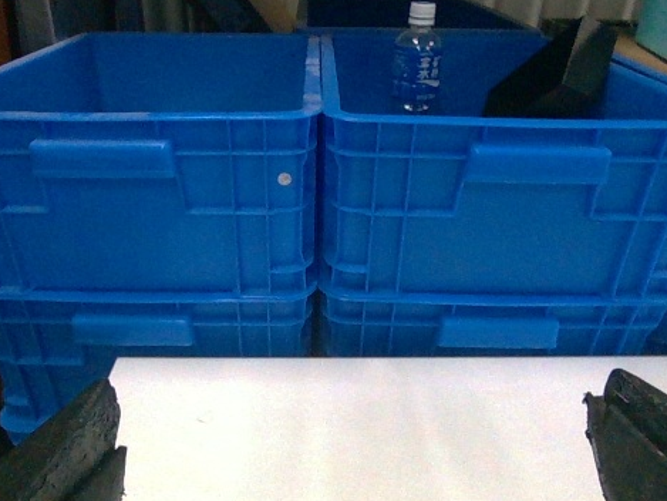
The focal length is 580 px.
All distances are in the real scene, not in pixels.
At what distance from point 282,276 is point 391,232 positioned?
0.319ft

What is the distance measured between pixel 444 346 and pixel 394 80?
14.71 inches

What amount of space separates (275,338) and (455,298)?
0.527 ft

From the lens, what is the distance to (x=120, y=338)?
0.486 m

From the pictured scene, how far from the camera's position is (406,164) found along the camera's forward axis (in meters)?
0.434

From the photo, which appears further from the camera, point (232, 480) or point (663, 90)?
point (663, 90)

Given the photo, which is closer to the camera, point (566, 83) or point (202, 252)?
point (202, 252)

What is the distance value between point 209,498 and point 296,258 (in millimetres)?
196

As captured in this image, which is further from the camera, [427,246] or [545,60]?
[545,60]

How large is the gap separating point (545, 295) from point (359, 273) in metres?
0.162

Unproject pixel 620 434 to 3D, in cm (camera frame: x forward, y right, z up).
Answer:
(9.3, 4.6, -3.0)

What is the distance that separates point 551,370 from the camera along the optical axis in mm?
495

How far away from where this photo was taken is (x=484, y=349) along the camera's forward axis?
1.714 feet

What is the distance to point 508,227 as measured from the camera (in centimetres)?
46.5

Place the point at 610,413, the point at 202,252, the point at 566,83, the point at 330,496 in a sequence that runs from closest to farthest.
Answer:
the point at 610,413
the point at 330,496
the point at 202,252
the point at 566,83

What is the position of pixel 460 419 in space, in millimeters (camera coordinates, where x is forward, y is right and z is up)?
(444, 97, -130)

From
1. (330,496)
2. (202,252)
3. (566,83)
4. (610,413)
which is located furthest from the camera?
(566,83)

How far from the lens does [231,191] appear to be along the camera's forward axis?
1.420 feet

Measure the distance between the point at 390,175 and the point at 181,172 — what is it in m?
0.156

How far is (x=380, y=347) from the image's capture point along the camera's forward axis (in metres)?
0.523

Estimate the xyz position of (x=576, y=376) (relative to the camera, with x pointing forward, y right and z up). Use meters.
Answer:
(0.490, 0.205, -0.107)

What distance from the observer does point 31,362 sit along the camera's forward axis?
510 millimetres

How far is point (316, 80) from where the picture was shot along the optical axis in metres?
0.516
